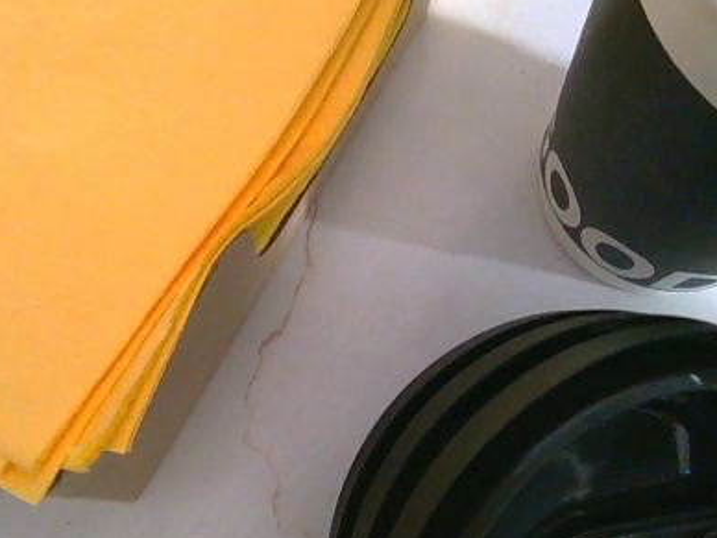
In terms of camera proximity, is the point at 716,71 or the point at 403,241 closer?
the point at 716,71

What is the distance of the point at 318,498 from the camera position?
0.18 meters

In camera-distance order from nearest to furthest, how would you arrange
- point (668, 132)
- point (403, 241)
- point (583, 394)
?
1. point (583, 394)
2. point (668, 132)
3. point (403, 241)

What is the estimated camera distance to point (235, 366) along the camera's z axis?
0.613ft

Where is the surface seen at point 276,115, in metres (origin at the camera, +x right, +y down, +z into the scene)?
(-0.017, -0.031, 0.149)

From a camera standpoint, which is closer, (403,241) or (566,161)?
(566,161)

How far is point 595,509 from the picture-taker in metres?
0.11

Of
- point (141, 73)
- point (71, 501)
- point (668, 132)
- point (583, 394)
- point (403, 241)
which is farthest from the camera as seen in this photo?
point (403, 241)

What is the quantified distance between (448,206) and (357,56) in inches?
2.11

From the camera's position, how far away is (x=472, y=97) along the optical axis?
0.702 ft

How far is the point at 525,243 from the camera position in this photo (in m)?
0.20

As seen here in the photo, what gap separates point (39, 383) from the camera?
0.410 feet

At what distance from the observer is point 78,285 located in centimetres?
13.3

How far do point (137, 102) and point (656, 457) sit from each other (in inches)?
4.63

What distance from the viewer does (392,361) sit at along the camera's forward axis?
0.620ft

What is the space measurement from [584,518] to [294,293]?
4.09 inches

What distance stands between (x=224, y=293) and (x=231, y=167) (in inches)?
1.03

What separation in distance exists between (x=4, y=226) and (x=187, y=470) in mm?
75

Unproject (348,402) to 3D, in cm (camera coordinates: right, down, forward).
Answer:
(-0.3, 3.4, 18.5)

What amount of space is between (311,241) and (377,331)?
1.21 inches

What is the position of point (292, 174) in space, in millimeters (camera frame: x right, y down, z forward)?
(-13, -19, 152)

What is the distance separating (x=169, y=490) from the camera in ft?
0.58

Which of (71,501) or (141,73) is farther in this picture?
(71,501)
